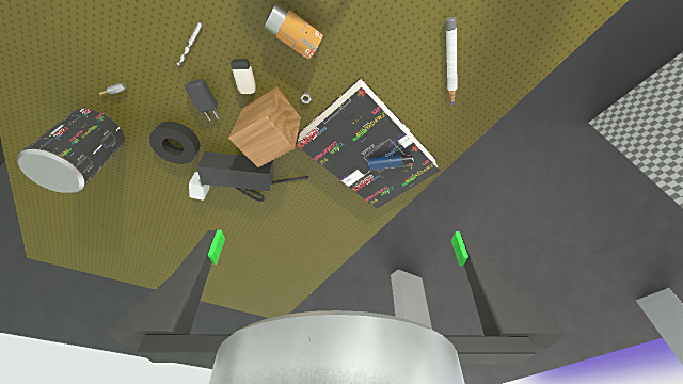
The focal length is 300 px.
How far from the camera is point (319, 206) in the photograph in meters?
0.59

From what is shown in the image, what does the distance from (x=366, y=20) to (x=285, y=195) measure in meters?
0.33

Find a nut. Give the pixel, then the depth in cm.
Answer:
[305,100], 43.2 cm

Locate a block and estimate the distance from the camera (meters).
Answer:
(266, 128), 0.374 meters

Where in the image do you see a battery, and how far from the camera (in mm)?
[292,30], 343 mm

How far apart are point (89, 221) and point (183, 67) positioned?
444mm

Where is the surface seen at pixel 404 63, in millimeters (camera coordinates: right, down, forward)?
(83, -169, 398)

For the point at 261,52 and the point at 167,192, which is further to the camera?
the point at 167,192

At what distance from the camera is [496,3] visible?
35.0cm

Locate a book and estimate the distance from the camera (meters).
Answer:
(365,139), 0.442 meters

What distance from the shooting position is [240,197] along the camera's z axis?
0.57 metres

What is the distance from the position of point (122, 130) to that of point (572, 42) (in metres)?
0.64

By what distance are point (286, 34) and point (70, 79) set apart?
0.32 metres

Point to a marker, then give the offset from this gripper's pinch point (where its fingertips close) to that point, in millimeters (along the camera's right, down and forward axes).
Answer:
[451,56], offset (140, -191, 235)

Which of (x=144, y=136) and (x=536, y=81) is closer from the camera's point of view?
(x=536, y=81)

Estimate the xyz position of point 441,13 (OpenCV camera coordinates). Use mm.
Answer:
(118, -211, 357)

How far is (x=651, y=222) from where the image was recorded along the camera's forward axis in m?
1.88

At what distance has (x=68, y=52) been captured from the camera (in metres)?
0.39

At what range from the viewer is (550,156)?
5.067ft

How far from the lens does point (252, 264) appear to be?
2.394ft

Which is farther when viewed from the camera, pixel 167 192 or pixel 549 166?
pixel 549 166

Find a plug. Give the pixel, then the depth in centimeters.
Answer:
[243, 76], 39.6 centimeters

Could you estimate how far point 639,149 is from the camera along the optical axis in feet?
3.89
